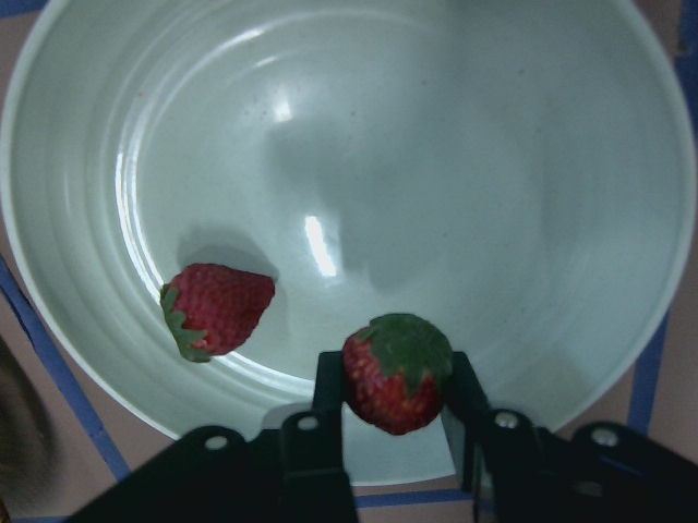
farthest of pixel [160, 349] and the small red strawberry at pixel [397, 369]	pixel [160, 349]
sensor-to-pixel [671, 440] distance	23 centimetres
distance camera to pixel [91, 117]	14 centimetres
